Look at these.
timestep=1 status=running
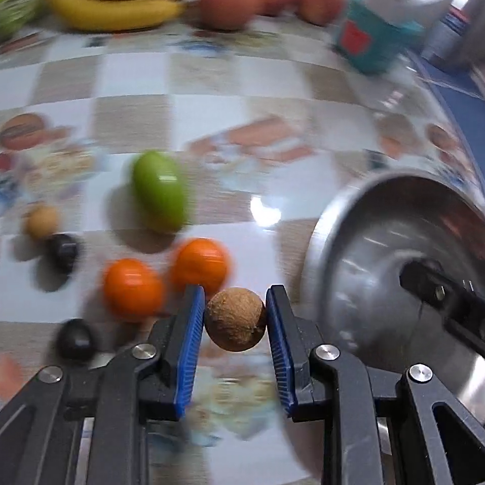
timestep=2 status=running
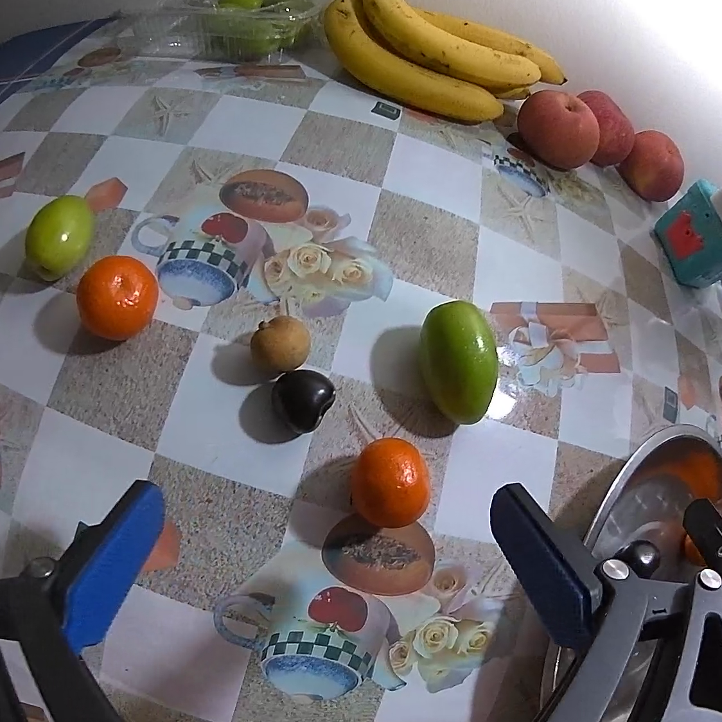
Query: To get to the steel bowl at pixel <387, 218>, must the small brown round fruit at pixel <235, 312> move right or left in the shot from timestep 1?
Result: right
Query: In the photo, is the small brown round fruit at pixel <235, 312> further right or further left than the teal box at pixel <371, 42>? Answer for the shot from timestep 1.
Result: left
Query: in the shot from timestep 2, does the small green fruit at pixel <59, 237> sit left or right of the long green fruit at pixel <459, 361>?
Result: left
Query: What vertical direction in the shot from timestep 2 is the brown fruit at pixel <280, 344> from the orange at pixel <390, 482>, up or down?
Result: up
